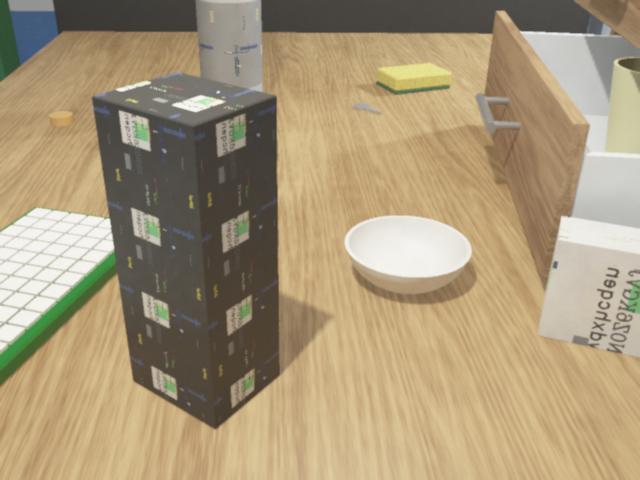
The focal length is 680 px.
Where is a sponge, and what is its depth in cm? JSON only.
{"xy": [413, 78], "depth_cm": 106.7}
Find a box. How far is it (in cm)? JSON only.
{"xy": [195, 237], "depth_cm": 36.2}
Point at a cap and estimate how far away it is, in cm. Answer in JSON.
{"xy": [61, 118], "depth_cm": 90.6}
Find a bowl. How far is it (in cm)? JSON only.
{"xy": [407, 253], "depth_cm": 61.3}
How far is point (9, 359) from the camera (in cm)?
46.2
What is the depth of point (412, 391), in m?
0.461
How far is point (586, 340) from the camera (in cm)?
50.6
